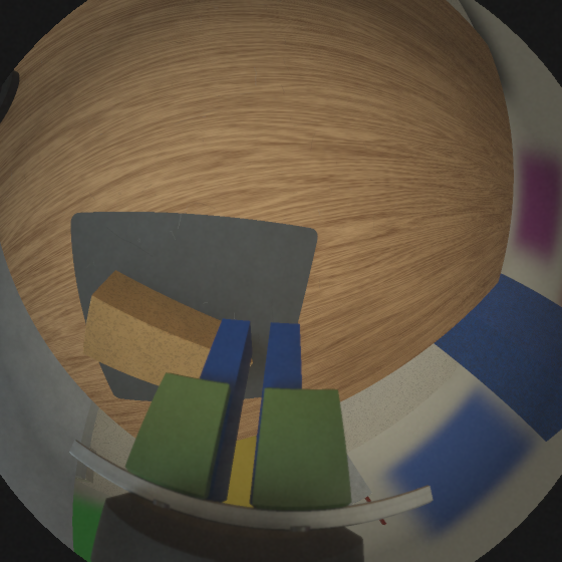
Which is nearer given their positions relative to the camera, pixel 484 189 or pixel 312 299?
pixel 312 299

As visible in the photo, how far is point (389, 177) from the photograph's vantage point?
0.23 metres

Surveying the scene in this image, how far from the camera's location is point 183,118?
13.6cm

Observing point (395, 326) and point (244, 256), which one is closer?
point (244, 256)

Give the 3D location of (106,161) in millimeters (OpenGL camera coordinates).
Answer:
(-158, 109, -124)

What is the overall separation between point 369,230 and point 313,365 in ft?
0.71

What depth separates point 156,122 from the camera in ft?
0.42

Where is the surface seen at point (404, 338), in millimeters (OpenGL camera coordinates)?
(264, -123, -388)

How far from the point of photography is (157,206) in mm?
161

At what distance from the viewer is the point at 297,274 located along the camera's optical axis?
9.30 inches

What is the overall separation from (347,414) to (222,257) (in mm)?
2644

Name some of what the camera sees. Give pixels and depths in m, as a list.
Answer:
- box [147, 331]: 0.143 m

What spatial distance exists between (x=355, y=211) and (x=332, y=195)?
1.49 inches

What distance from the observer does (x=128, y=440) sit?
3.962 feet

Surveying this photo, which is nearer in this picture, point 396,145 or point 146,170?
point 146,170

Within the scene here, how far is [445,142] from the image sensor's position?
234 millimetres

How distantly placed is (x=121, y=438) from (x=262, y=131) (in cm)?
237.7

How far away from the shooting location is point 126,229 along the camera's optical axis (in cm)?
15.7
